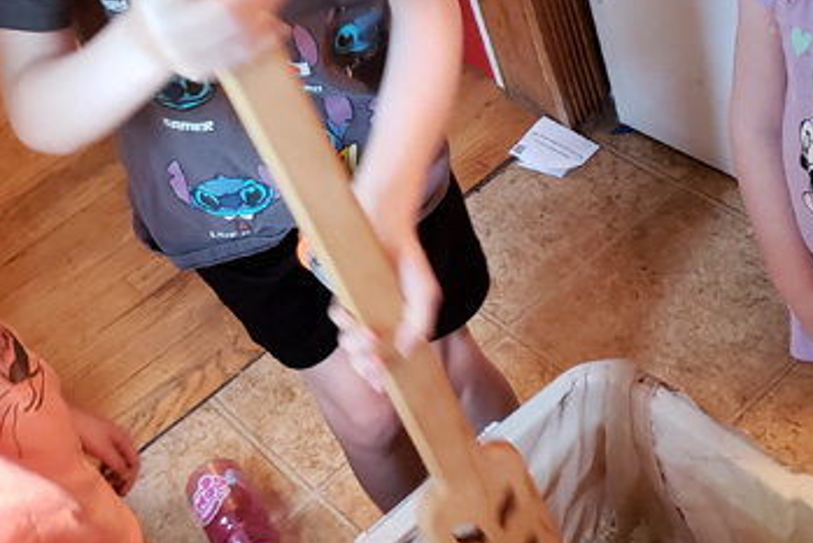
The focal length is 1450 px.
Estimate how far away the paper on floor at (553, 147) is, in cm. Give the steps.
Edge pixels: (525, 132), (584, 165)
Real span ≈ 8.1 cm
Span in the image = sqrt((584 - 525)^2 + (165 - 132)^2) = 68 px
Distance = focal length * real span / span in the image = 1450 * 8.1 / 68 = 172.7 cm
